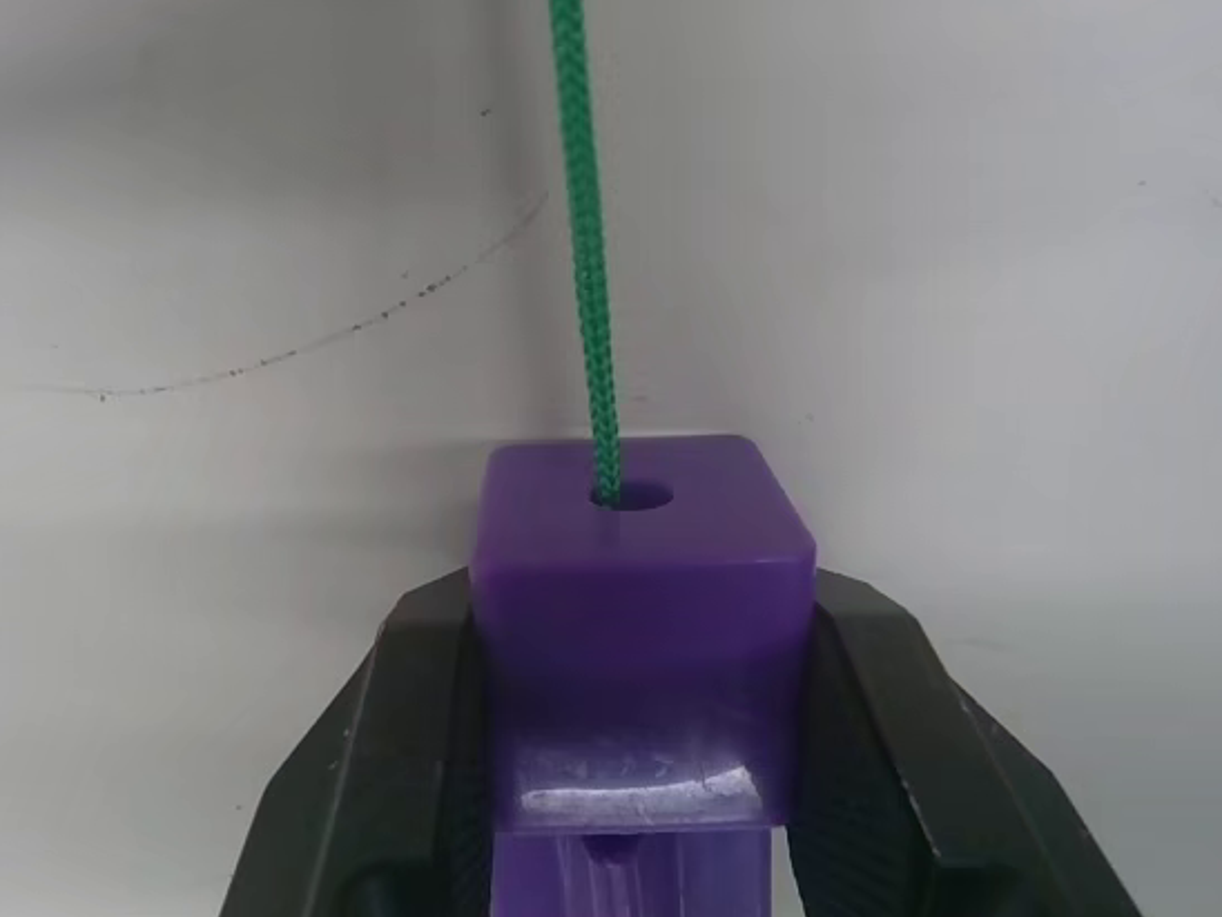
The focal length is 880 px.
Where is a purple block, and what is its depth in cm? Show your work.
Position in the image: (645, 632)
Edge pixels: (485, 641), (806, 629)
Span in pixels = sqrt((806 - 485)**2 + (641 - 629)**2) = 321 px
Actual span ~ 2.8 cm
Distance from the camera = focal length * actual span / span in pixels = 880 * 2.8 / 321 = 7.7 cm
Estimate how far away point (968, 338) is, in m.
0.088
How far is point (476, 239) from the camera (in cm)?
8.6
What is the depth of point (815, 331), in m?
0.089
